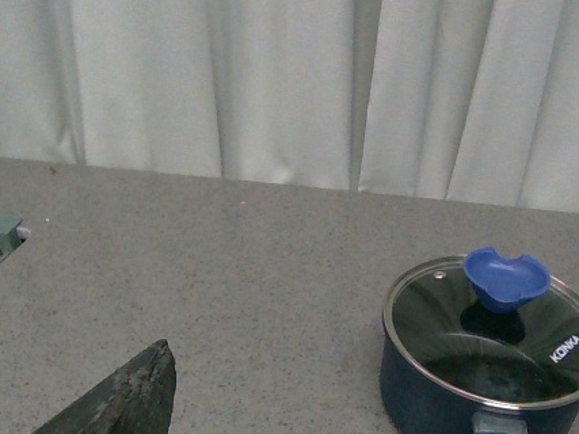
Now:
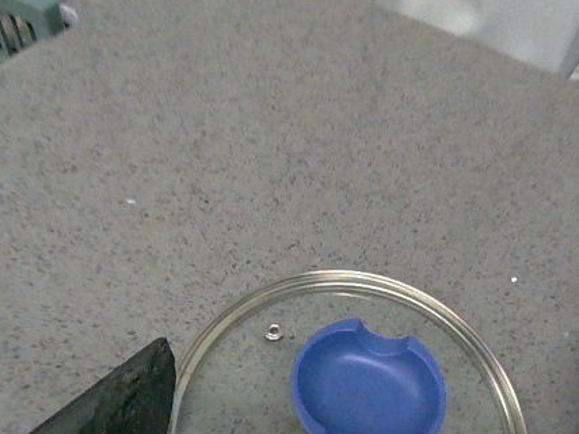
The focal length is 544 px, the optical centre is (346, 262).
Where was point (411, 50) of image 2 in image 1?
[252, 199]
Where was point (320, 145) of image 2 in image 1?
[204, 264]
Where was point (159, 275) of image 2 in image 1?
[122, 350]
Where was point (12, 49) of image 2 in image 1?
out of view
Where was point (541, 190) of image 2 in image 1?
[346, 255]
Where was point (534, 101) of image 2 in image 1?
[336, 208]
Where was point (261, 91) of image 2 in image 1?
[160, 245]
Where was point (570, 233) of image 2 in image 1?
[366, 273]
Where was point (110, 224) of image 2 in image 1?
[86, 333]
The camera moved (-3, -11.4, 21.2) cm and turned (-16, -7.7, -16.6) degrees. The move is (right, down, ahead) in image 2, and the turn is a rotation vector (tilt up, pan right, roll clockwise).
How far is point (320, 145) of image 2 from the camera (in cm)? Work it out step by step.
Same point in image 1: (204, 264)
Lens distortion: small
Without the rotation = (204, 264) rotated by (16, 7.7, 16.6) degrees = (302, 80)
Disparity in y = 80 − 145 = -65 px
Pixels from centre = 80 − 262 = -182 px
Depth = (focal length × move down − pixels from centre × move ahead) ÷ disparity = (544 × (-11.4) − (-182) × 21.2) ÷ (-65) = (-6201.6 − (-3858.4)) ÷ (-65) = -2343.2 ÷ (-65) = 36.0 cm
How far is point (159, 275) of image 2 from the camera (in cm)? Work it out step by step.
Same point in image 1: (122, 350)
Lens distortion: small
Without the rotation = (122, 350) rotated by (16, 7.7, 16.6) degrees = (208, 143)
Disparity in y = 143 − 275 = -132 px
Pixels from centre = 143 − 262 = -119 px
Depth = (focal length × move down − pixels from centre × move ahead) ÷ disparity = (544 × (-11.4) − (-119) × 21.2) ÷ (-132) = (-6201.6 − (-2522.8)) ÷ (-132) = -3678.8 ÷ (-132) = 27.9 cm
